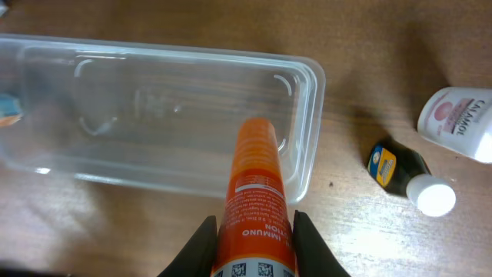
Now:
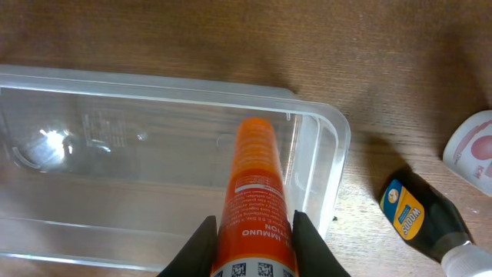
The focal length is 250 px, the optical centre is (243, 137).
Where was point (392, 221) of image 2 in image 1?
[376, 177]
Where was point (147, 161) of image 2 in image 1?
[180, 130]
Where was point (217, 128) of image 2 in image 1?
[235, 102]
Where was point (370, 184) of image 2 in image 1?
[359, 152]
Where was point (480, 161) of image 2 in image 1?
[439, 122]
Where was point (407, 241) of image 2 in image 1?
[384, 186]
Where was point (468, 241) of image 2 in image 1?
[425, 173]
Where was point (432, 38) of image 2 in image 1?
[397, 32]
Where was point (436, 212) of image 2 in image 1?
[404, 159]
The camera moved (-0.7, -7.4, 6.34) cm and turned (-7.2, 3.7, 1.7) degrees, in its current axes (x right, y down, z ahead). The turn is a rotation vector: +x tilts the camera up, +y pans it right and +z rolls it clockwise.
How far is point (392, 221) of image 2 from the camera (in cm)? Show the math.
Same point in image 1: (376, 177)
Lens distortion: small
With the camera's turn undone = (376, 177) rotated by (7.2, -3.7, -1.7) degrees = (355, 141)
Shift in y = 141 − 221 = -80 px
Pixels from centre = 141 − 137 = 4 px
Depth = (focal length × move down − pixels from centre × move ahead) ÷ shift = (250 × (-7.4) − 4 × 6.34) ÷ (-80) = (-1850 − 25.36) ÷ (-80) = -1875.36 ÷ (-80) = 23.4 cm
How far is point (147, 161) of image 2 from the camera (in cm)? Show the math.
Same point in image 1: (180, 130)
Lens distortion: small
With the camera's turn undone = (180, 130) rotated by (7.2, -3.7, -1.7) degrees = (161, 100)
Shift in y = 100 − 161 = -61 px
Pixels from centre = 100 − 137 = -37 px
Depth = (focal length × move down − pixels from centre × move ahead) ÷ shift = (250 × (-7.4) − (-37) × 6.34) ÷ (-61) = (-1850 − (-234.58)) ÷ (-61) = -1615.42 ÷ (-61) = 26.5 cm
